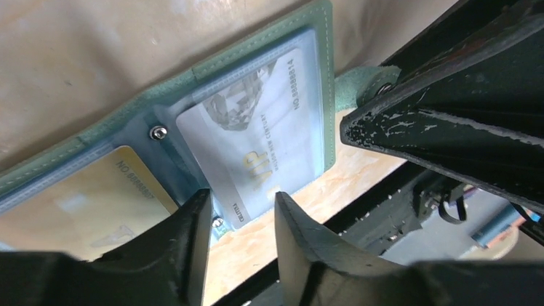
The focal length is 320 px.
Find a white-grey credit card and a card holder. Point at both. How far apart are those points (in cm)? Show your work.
White-grey credit card: pixel (252, 130), depth: about 13.0 cm
Card holder: pixel (170, 99), depth: about 10.7 cm
Difference in the image plane: about 3.0 cm
Depth difference = 13.0 - 10.7 = 2.3 cm
Total distance = sqrt(difference in the image plane^2 + depth difference^2) = sqrt(3.0^2 + 2.3^2) = 3.8 cm
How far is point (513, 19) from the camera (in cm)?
8.1
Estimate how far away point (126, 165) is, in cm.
11.2
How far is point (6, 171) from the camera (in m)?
0.101
